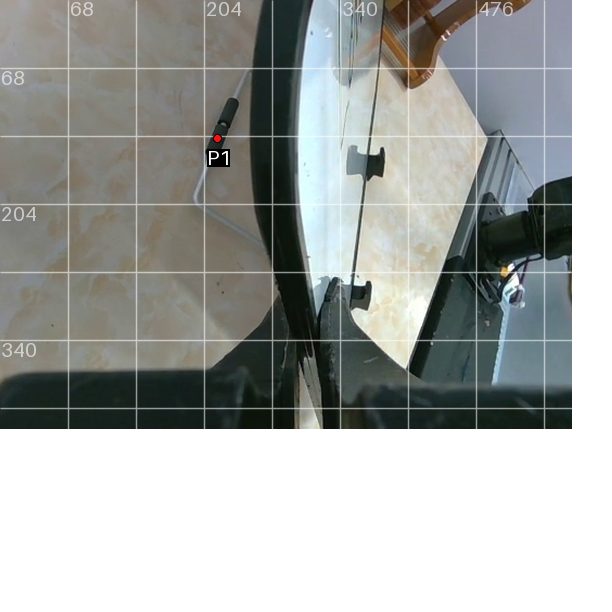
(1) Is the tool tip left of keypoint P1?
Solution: No.
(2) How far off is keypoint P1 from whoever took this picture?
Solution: 32.0 centimeters.
